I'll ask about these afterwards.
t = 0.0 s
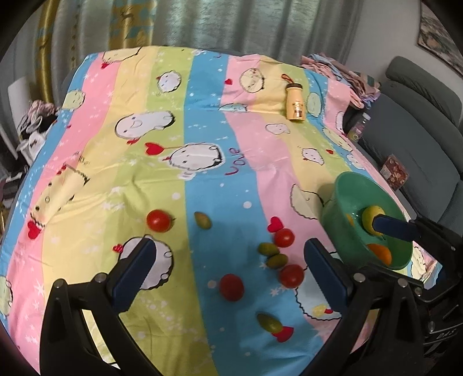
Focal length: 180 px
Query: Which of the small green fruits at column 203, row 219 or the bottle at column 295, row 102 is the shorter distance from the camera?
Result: small green fruits
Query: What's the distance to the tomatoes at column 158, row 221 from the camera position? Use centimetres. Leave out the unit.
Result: 21.4
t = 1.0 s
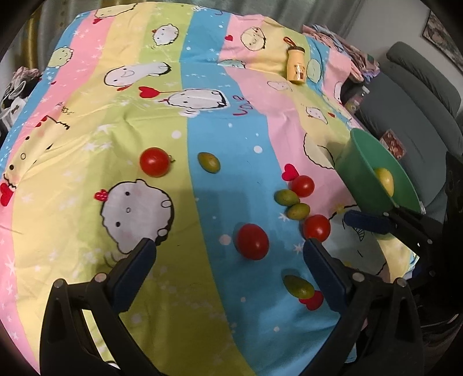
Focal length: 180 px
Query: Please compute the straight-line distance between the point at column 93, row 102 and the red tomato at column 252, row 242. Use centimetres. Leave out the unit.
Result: 34.4
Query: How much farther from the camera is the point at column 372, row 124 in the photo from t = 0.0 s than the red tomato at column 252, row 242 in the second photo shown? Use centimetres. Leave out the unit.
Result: 45.3
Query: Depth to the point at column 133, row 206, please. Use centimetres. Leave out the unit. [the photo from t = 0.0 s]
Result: 22.4
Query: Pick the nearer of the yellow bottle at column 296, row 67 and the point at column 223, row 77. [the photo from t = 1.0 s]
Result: point at column 223, row 77
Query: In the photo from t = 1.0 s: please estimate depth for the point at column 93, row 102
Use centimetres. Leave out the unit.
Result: 21.9
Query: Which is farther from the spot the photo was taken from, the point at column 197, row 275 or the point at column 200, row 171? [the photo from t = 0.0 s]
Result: point at column 200, row 171
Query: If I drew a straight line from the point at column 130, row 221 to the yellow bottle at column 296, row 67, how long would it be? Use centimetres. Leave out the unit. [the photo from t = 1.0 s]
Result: 61.8
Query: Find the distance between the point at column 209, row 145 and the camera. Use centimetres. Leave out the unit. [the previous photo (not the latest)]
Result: 36.1
